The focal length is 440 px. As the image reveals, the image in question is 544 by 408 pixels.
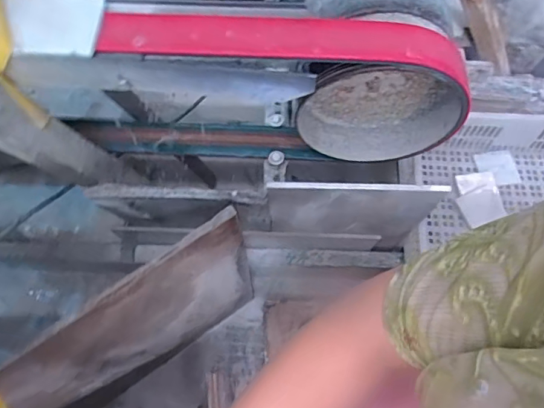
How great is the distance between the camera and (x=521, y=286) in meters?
0.20

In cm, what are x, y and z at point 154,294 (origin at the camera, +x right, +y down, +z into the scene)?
(-19.6, 14.9, 73.3)

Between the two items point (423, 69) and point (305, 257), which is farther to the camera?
point (305, 257)

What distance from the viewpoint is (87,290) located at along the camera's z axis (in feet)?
4.17

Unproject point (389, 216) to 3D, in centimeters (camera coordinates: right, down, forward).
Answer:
(23.3, 2.5, 87.6)

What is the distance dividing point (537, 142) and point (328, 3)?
2.619 feet

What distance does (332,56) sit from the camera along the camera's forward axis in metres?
0.60

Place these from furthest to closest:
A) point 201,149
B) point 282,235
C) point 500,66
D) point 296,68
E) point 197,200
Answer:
point 500,66 > point 282,235 > point 201,149 > point 197,200 > point 296,68

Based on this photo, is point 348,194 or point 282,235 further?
point 282,235

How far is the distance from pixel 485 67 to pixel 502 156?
0.978 feet

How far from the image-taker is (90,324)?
2.151 ft

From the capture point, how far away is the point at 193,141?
0.89 metres

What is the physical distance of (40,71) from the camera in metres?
0.61

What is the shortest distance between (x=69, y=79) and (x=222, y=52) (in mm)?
225

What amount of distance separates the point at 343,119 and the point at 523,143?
0.63 meters

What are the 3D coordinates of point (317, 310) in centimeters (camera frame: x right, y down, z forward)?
(13.2, 30.8, 126.7)

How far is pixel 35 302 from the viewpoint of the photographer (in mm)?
1275

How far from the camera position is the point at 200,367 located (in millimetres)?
1176

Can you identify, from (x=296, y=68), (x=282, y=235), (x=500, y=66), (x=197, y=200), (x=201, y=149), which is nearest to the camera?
(x=296, y=68)

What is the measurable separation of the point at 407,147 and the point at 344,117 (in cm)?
13.1

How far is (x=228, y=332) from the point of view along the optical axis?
1.21m

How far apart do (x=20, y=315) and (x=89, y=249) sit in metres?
0.36

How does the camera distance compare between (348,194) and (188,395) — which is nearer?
(348,194)
